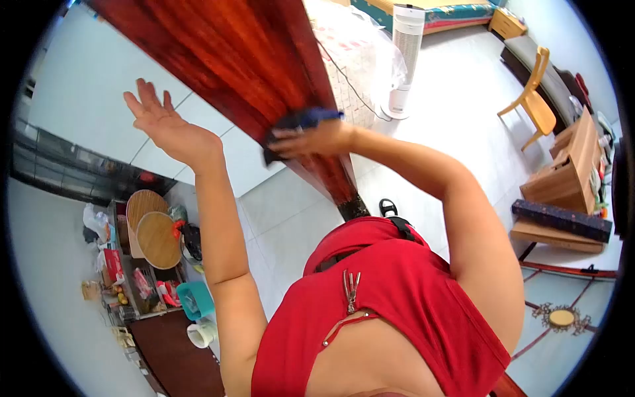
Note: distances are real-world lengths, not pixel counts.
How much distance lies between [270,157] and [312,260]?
0.811ft

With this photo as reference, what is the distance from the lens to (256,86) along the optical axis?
0.881 ft

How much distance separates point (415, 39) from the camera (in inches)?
29.77

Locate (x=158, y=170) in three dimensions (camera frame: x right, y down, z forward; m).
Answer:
(-0.930, -0.101, 0.911)

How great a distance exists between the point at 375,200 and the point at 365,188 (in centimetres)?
11.3

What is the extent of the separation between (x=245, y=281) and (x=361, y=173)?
49.44 inches

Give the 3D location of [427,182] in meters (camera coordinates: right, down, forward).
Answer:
(0.194, -0.009, 0.323)

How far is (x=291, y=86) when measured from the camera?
0.304 metres

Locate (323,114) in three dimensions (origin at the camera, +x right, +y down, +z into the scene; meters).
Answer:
(0.009, -0.133, 0.355)

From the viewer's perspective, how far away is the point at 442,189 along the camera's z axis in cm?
30.1

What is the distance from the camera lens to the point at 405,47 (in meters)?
0.818

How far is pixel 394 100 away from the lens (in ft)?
4.591

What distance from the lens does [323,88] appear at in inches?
13.57

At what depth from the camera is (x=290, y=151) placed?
1.406 ft

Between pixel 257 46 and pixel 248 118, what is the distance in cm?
14.2

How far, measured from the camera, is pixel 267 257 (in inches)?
56.83
